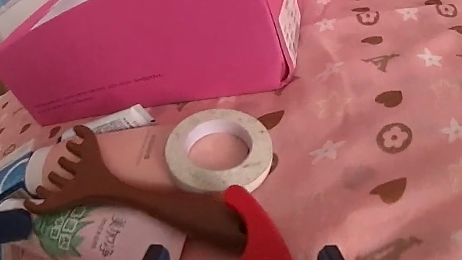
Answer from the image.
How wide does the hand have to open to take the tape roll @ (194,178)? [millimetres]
58 mm

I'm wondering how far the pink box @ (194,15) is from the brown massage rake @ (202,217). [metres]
0.125 m

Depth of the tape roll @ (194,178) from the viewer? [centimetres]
16.5 cm

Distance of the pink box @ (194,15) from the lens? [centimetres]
18.8 cm

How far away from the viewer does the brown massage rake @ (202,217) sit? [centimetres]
15.1 cm

